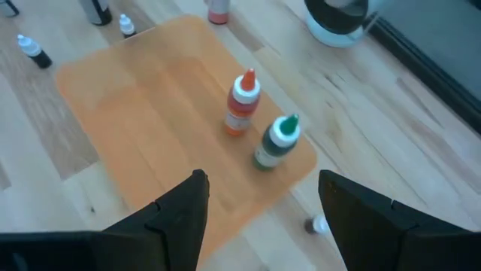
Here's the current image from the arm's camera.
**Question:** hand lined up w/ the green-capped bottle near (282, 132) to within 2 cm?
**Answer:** no

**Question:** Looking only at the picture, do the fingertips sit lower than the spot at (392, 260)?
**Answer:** no

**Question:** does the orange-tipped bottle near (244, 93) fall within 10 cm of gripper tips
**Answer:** no

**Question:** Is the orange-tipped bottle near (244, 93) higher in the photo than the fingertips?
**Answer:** yes

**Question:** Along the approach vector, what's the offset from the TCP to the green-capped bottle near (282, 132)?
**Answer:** 5.0 in

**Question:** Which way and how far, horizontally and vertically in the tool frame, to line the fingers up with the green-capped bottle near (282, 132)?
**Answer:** 1.1 in to the right, 0.9 in down

